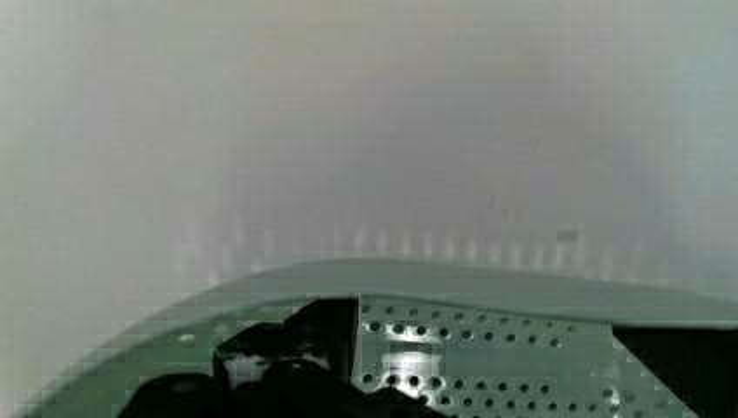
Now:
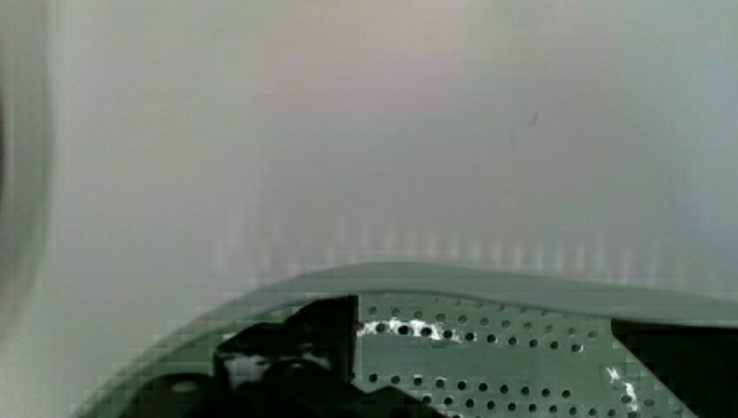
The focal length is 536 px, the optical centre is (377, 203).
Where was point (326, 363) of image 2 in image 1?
on the gripper
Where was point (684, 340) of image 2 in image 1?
on the gripper
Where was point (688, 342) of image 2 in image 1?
on the gripper
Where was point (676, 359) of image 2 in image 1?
on the gripper
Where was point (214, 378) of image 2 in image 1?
on the gripper
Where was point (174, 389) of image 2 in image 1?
on the gripper
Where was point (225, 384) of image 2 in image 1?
on the gripper
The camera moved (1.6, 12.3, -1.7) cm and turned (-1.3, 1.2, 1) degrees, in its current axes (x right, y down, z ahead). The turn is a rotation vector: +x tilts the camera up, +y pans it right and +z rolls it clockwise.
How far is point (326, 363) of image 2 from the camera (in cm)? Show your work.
In image 1: it moves with the camera, so can't triangulate
Depth ≈ 11.1 cm
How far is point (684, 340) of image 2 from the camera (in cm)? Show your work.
In image 1: it moves with the camera, so can't triangulate
Depth ≈ 13.2 cm
